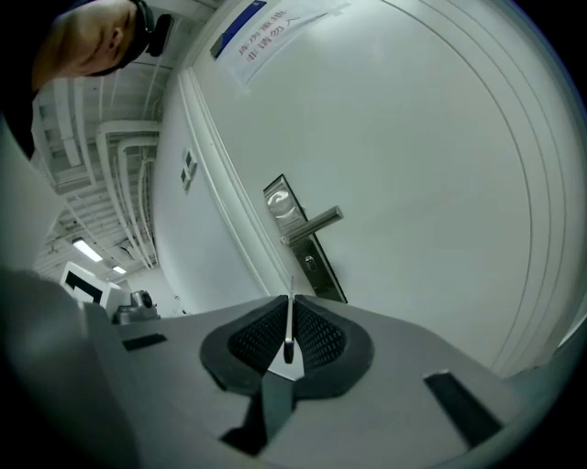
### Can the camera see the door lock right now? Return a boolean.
True

